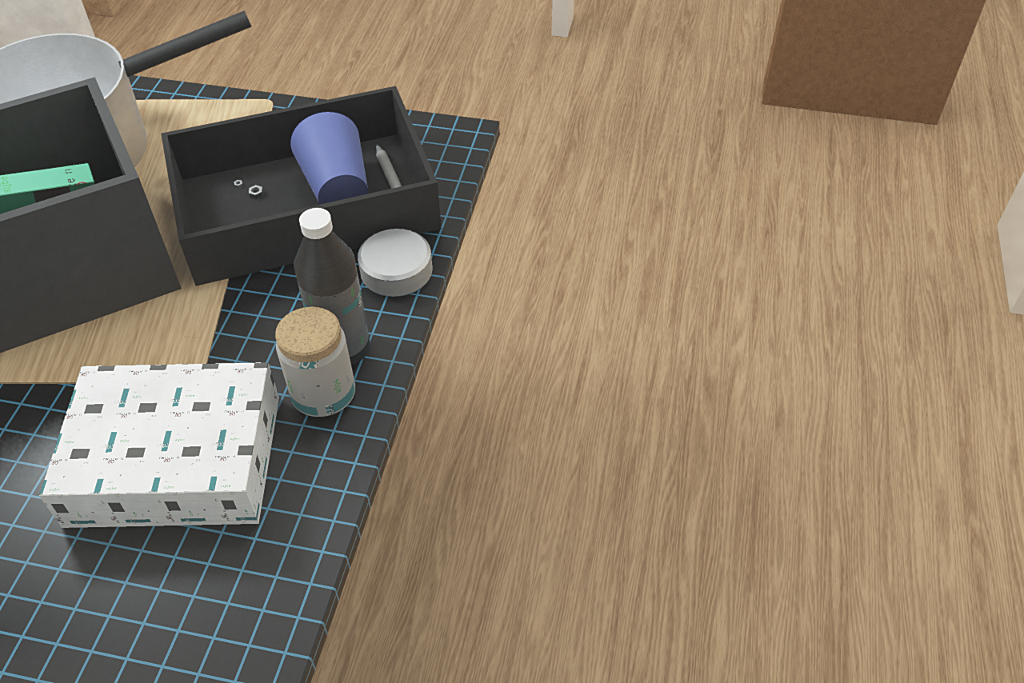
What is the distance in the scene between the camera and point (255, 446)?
3.172ft

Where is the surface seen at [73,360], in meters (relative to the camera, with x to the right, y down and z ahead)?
(-0.485, 0.021, 1.104)

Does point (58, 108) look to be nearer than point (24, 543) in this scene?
No

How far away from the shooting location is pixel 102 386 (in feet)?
3.303

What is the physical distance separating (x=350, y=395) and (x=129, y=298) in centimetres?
30.2

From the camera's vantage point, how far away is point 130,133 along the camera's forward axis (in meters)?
1.286

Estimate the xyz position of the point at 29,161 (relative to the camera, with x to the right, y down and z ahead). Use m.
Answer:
(-0.568, -0.212, 1.177)

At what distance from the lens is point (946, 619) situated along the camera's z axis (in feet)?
5.528

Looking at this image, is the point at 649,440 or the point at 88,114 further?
the point at 649,440

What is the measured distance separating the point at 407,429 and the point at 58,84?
34.88 inches

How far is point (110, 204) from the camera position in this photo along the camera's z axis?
104.8 centimetres

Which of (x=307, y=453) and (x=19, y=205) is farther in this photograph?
(x=19, y=205)

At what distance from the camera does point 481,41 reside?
2.787 m

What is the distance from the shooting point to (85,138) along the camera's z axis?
1.191 m

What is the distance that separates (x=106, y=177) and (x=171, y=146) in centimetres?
8.9

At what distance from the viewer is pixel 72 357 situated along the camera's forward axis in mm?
1106

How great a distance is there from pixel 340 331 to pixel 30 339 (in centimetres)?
38.7

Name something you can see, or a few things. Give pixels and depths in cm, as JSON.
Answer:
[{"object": "nut", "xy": [254, 193], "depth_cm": 126.2}, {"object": "cup", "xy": [330, 157], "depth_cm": 119.9}]
